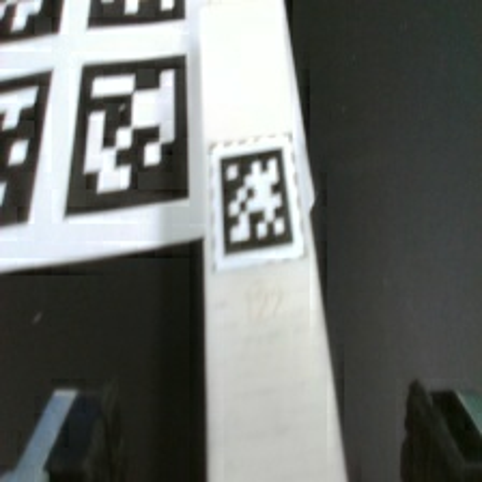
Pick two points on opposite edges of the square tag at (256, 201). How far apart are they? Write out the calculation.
Actual size ~ 2.5 cm
Opposite edges: (213, 207), (298, 197)
Size in the image = sqrt((298 - 213)**2 + (207 - 197)**2) = 86 px
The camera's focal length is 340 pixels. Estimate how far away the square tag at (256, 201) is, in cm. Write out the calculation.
Depth = focal length * actual size / size in the image = 340 * 2.5 / 86 = 9.9 cm
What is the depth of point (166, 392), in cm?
11.1
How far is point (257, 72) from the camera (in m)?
0.115
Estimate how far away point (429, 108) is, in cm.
15.3
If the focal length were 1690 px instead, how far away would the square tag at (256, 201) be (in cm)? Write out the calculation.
Depth = focal length * actual size / size in the image = 1690 * 2.5 / 86 = 49.1 cm
